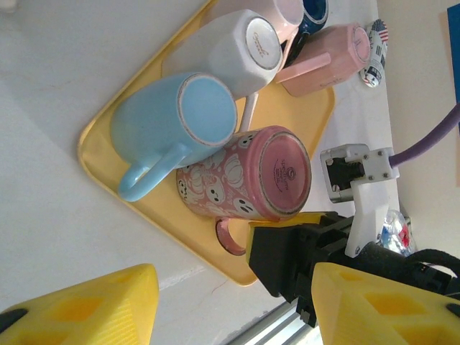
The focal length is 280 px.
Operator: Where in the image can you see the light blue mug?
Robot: (172, 122)
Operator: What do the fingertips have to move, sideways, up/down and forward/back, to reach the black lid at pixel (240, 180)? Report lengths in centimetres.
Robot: can't see any black lid
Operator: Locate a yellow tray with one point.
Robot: (309, 122)
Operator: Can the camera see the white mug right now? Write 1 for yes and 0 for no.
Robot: 1
